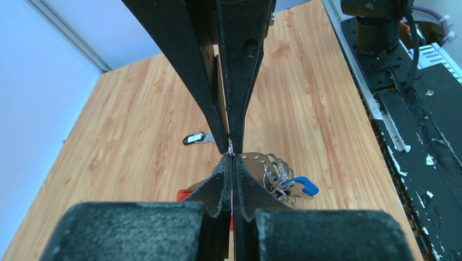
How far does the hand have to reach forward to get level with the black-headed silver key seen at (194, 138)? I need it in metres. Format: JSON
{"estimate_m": 0.193}
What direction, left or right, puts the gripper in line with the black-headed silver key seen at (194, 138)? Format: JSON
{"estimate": "left"}
